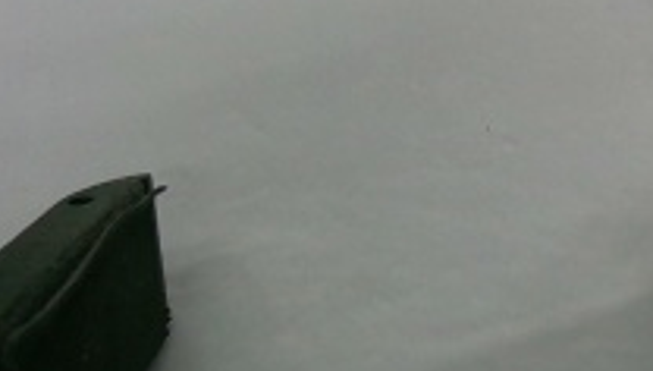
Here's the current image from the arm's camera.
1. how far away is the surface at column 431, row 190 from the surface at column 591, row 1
0.050 metres
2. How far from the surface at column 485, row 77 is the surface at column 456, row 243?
0.032 metres
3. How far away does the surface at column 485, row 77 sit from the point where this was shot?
0.117 metres
